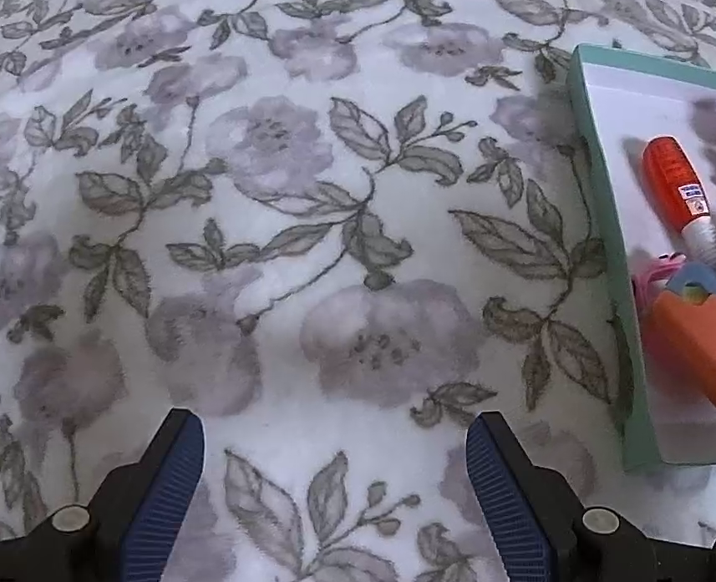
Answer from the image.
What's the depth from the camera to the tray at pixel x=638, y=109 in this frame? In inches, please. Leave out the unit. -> 10.6
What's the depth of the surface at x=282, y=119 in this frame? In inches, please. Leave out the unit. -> 10.7
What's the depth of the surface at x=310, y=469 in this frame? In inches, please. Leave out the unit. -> 7.7
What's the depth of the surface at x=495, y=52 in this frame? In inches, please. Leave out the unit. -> 11.5
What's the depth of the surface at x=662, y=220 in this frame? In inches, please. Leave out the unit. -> 9.3
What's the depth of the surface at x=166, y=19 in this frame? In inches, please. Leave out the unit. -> 12.3
